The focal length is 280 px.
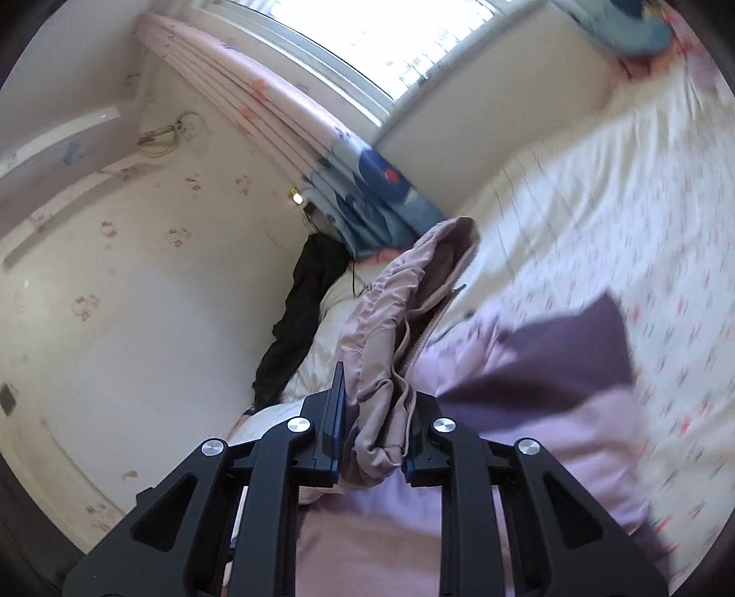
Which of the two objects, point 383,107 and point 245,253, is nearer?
point 383,107

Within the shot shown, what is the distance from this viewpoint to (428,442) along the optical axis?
0.073 meters

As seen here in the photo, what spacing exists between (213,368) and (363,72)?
129.1cm

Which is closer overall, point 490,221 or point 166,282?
point 490,221

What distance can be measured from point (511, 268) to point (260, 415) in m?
0.724

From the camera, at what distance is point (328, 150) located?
31.24 inches

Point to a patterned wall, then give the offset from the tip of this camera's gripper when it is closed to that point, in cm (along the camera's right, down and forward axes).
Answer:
(137, 275), offset (-90.8, -13.7, 72.2)

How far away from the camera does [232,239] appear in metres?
1.195

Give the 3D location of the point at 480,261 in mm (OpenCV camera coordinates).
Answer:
(228, -78, 535)

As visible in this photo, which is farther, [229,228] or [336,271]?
[229,228]

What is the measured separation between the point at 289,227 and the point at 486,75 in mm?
1019

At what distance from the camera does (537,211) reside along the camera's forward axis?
1.451 feet

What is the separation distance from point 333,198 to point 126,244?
895mm

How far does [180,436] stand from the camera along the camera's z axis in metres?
0.746

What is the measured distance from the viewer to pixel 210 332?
979mm

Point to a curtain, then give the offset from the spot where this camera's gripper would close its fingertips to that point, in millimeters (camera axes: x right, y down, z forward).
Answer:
(367,193), offset (3, -372, 715)

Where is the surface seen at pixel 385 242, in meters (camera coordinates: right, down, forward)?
(0.063, -0.197, 0.948)

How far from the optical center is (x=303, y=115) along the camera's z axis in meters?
0.739

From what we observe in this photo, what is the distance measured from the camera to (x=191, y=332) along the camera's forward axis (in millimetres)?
931
